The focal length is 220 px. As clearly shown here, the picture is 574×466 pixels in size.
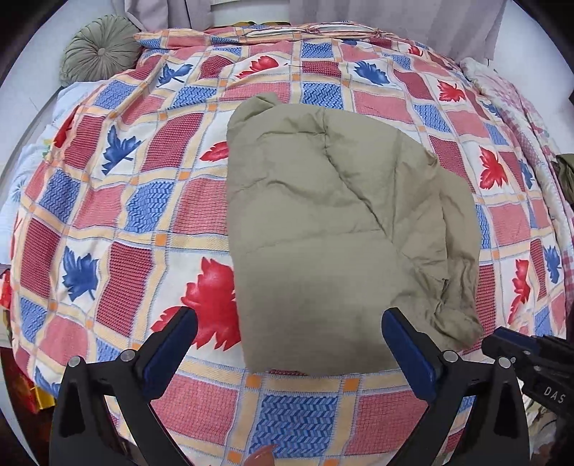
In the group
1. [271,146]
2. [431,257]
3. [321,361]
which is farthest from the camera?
[271,146]

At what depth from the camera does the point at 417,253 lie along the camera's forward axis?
0.627ft

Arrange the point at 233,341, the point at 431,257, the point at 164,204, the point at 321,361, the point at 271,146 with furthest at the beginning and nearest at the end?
the point at 164,204, the point at 233,341, the point at 271,146, the point at 431,257, the point at 321,361

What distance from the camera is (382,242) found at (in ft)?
0.621

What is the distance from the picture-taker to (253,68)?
0.422 metres

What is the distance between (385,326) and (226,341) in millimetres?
211

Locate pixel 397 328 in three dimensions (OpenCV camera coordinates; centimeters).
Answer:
(5.2, 4.0, 9.1)

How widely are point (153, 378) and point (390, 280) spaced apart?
0.180 meters

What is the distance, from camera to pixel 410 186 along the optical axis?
194 millimetres

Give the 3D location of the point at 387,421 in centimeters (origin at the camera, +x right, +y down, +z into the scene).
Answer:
(12.8, 23.0, 19.9)

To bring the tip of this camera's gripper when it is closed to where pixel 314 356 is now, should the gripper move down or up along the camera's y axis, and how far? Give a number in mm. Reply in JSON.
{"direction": "down", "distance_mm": 60}

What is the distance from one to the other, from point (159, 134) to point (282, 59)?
1.248ft

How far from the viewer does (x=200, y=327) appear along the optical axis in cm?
25.5

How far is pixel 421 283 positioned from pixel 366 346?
3.29 inches

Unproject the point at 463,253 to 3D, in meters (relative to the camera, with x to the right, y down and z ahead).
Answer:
(0.204, 0.010, 0.200)

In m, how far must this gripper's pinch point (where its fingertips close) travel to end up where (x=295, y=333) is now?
0.058

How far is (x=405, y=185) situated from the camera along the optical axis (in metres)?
0.194

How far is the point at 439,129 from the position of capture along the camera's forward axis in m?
0.398

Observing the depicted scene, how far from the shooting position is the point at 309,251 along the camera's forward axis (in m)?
0.187

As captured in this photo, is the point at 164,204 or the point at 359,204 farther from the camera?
the point at 164,204

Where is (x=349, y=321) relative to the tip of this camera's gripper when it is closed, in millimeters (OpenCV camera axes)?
(48, 25, 33)

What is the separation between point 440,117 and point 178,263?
678 millimetres

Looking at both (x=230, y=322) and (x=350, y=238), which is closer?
(x=350, y=238)

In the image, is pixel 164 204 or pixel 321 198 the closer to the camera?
pixel 321 198

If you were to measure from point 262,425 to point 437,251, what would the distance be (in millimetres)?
289

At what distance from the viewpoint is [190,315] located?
0.336 ft

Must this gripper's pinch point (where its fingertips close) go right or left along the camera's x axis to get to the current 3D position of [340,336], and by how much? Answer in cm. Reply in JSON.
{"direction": "right", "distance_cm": 4.1}
